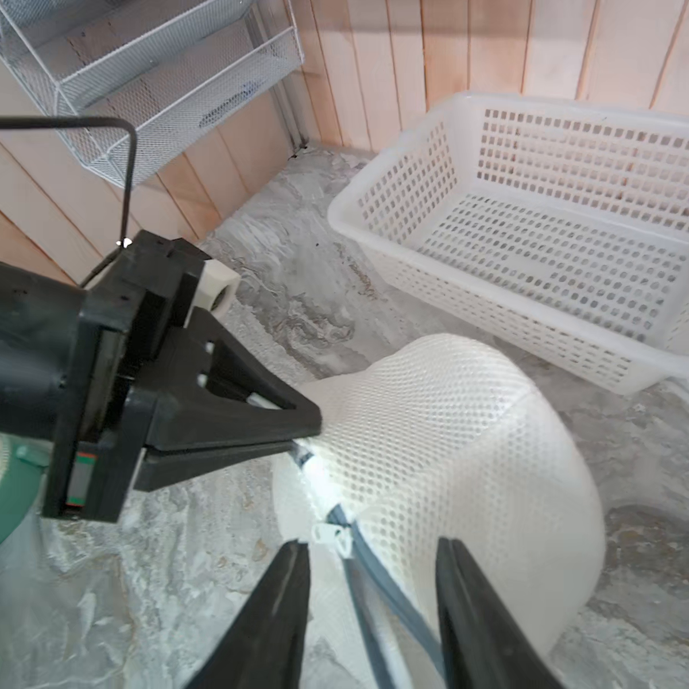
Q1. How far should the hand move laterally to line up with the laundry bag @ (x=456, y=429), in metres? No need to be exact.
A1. right by 0.04 m

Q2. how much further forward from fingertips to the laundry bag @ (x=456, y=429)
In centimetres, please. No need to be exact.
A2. 9 cm

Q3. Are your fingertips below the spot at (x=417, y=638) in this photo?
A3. no

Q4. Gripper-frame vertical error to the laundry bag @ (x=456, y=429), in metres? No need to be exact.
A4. down by 0.03 m

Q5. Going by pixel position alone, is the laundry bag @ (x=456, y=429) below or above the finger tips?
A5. above

